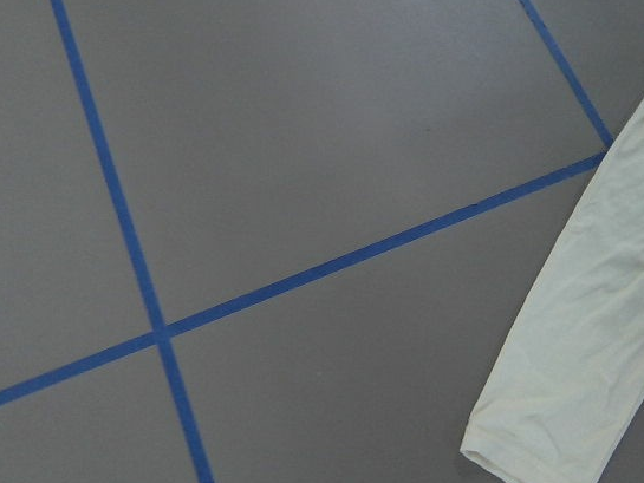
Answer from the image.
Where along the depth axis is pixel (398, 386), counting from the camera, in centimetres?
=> 40.9
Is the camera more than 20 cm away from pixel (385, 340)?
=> Yep
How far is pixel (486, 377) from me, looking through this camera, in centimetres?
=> 41.3
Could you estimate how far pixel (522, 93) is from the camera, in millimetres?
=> 480
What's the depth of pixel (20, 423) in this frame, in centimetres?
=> 39.5
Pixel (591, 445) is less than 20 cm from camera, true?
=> Nope
